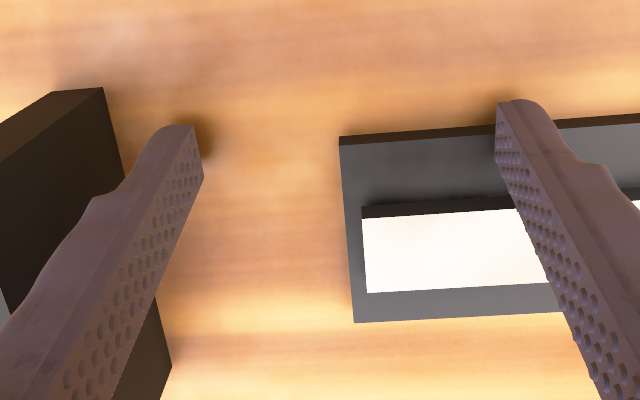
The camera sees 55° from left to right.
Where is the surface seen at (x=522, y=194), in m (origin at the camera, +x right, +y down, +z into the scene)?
(0.045, -0.001, 0.136)

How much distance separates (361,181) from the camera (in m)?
0.173

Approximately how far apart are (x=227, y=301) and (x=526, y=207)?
0.352 ft

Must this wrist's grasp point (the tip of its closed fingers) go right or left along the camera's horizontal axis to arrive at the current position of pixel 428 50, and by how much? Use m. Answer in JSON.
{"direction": "right", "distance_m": 0.023}

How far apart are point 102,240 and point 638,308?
93 mm

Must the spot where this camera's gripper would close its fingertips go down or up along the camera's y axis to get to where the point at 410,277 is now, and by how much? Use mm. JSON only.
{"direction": "down", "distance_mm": 38}

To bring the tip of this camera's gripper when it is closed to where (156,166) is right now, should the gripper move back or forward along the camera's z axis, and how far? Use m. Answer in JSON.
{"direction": "back", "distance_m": 0.022}

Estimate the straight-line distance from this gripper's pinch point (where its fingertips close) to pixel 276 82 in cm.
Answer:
2.5

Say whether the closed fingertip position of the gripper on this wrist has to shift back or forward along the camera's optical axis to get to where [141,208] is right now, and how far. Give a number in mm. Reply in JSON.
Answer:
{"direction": "back", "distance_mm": 39}

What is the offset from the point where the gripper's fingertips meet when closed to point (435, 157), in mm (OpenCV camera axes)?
(25, 4, 2)

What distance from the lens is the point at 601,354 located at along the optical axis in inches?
3.72

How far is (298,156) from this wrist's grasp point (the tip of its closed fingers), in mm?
18

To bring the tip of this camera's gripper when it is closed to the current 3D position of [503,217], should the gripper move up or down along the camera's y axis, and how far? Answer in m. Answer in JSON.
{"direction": "down", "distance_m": 0.021}

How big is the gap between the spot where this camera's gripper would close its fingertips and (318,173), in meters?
0.018

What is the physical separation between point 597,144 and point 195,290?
129mm

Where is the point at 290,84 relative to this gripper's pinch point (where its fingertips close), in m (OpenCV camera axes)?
(-0.015, -0.016, 0.003)

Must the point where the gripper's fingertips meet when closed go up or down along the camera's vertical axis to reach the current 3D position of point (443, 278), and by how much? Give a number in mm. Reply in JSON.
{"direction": "down", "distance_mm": 39}

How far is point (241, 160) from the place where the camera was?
0.592ft

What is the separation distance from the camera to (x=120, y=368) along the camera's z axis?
109 millimetres

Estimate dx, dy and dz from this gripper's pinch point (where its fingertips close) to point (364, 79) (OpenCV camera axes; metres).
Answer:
(0.006, -0.017, 0.001)
